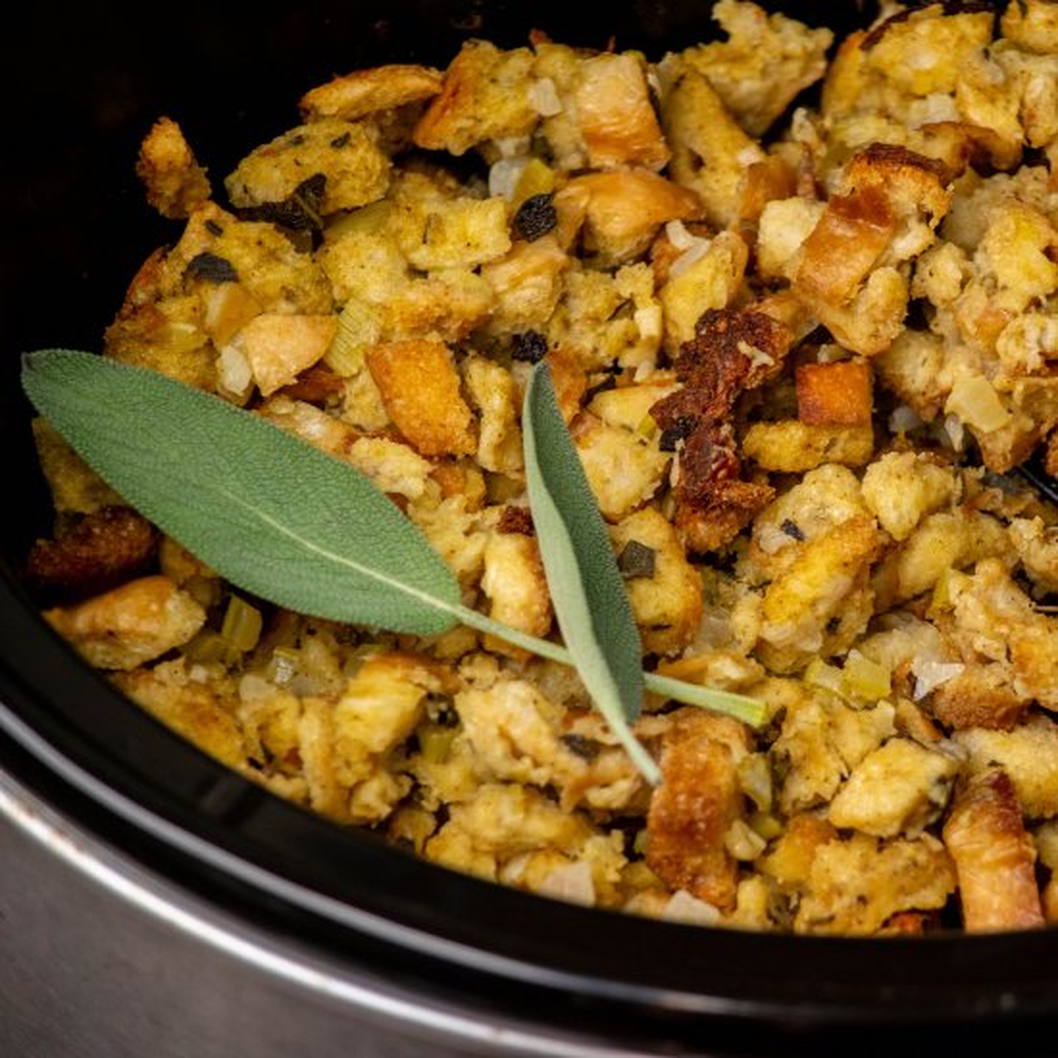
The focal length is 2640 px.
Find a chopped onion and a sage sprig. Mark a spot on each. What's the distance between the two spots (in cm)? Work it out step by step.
Chopped onion: at (689, 910), depth ≈ 32.9 cm
Sage sprig: at (304, 518), depth ≈ 34.1 cm
Difference in the image plane ≈ 6.9 cm
Depth difference = 34.1 − 32.9 = 1.2 cm
Distance = √(difference in the image plane² + depth difference²) = √(6.9² + 1.2²) = 7.0 cm
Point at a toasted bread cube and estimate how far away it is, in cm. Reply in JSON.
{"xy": [697, 806], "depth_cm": 33.0}
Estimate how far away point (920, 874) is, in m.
0.332
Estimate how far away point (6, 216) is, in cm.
35.7
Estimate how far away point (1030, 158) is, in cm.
40.3
